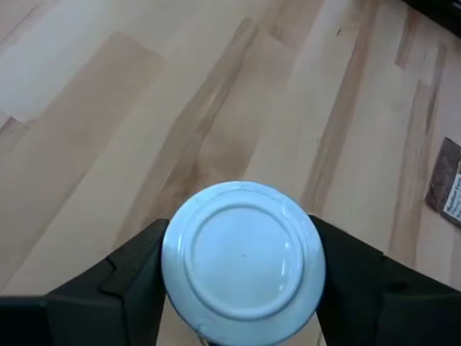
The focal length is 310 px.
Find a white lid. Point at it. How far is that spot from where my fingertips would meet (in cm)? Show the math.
Where the fingertips would meet: at (233, 230), depth ~ 11.0 cm
White lid: at (243, 259), depth ~ 8.1 cm
Ahead = object depth - fingertip depth = 8.1 - 11.0 = -2.9 cm
Right of the fingertips ~ 0.0 cm
Down from the fingertips ~ 0.3 cm
Distance = sqrt(ahead**2 + right**2 + down**2) = sqrt((-2.9)**2 + 0.0**2 + 0.3**2) = 2.9 cm
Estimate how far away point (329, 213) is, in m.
0.221
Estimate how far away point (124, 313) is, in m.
0.064
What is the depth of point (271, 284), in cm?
7.9
